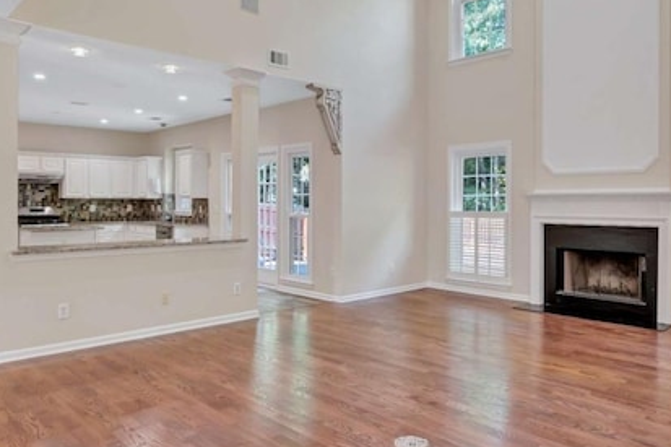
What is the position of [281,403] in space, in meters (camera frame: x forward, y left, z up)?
(3.43, 0.33, -1.13)

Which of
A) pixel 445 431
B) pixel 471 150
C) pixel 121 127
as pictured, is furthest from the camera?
pixel 121 127

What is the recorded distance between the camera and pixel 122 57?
5.16m

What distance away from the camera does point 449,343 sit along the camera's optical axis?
15.9ft

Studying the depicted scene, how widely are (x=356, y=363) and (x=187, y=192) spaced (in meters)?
5.90

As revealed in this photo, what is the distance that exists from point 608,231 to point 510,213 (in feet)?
4.20

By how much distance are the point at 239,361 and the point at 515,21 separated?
5.35m

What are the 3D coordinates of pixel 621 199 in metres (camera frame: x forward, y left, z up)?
(5.76, -3.12, 0.27)

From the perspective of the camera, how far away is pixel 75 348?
15.4ft

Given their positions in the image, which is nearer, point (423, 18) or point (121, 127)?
point (423, 18)

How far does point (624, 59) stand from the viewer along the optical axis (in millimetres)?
5758

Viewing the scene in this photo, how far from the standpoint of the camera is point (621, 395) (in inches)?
138

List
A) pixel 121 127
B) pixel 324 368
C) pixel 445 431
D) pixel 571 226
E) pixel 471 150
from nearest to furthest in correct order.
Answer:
1. pixel 445 431
2. pixel 324 368
3. pixel 571 226
4. pixel 471 150
5. pixel 121 127

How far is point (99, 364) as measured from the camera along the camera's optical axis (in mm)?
4296

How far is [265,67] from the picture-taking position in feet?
18.9

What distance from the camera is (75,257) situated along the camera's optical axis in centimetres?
470

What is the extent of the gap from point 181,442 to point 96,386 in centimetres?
124

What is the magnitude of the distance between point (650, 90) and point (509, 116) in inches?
67.2

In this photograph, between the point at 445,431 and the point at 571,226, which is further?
the point at 571,226

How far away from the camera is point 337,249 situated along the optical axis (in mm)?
6805

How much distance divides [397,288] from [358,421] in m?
4.39

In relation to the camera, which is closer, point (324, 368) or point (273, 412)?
point (273, 412)

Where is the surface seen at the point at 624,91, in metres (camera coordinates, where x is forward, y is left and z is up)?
(5.76, -3.17, 1.44)
